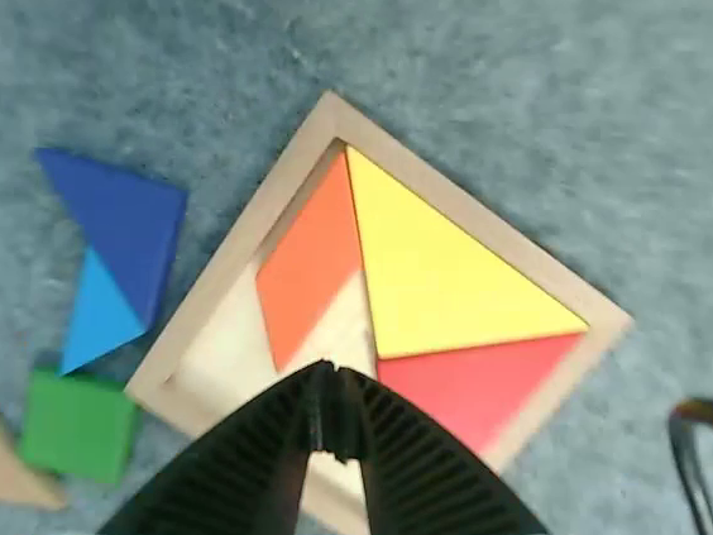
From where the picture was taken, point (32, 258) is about twenty centimetres away.
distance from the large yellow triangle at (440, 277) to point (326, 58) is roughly eight centimetres
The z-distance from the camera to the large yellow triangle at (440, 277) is eighteen centimetres.
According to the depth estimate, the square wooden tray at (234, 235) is eighteen centimetres from the camera.
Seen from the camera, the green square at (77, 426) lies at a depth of twenty centimetres.
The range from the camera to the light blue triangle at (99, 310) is nineteen centimetres.
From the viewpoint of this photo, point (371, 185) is eighteen centimetres away.
